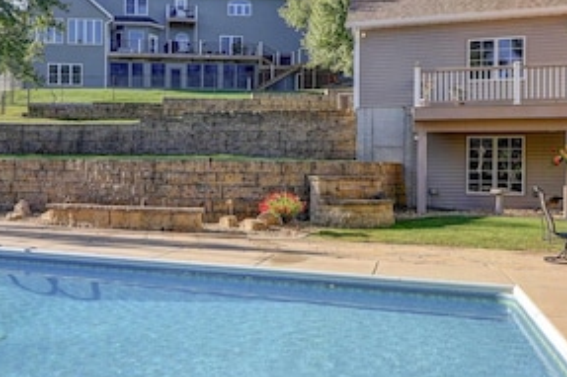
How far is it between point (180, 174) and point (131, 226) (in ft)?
6.90

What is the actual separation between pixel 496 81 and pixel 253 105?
26.0 ft

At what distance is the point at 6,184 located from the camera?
14.3 m

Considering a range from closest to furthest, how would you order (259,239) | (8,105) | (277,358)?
1. (277,358)
2. (259,239)
3. (8,105)

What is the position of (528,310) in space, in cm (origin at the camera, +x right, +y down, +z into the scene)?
(254, 130, 701)

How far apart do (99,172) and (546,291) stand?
10009 mm

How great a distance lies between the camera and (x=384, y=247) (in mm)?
11015

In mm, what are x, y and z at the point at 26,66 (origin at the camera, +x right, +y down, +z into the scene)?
(-9588, -4591, 21219)

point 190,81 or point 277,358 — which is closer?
point 277,358

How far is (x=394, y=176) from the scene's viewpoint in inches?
635

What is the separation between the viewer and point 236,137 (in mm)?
17786

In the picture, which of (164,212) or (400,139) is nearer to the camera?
(164,212)

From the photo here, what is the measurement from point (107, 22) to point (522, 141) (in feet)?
84.6

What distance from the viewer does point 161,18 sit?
38.4 metres

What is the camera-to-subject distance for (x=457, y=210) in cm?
1748

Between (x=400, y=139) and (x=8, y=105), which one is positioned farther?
(x=8, y=105)

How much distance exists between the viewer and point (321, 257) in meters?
9.62

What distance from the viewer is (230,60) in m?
37.9

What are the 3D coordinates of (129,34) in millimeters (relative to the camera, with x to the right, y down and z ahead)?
(-9703, -9693, 36640)

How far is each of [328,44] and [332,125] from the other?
11.9m

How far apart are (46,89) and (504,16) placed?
2407cm

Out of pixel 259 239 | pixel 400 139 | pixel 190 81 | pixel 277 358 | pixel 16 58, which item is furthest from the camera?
pixel 190 81

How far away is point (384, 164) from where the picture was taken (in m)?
15.6
